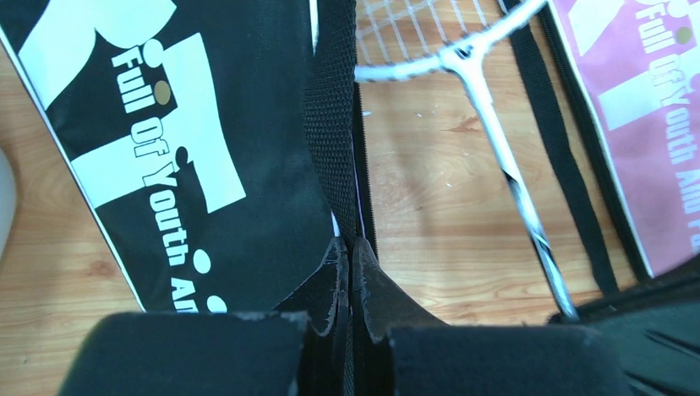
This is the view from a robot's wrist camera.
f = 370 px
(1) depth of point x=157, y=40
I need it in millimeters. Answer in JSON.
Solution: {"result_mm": 218}
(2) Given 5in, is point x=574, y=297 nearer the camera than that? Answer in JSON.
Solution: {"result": false}
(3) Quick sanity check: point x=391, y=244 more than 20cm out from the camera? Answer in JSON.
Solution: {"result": true}
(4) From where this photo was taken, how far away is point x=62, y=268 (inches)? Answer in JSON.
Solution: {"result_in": 9.0}
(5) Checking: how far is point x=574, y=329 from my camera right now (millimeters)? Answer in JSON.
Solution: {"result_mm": 34}
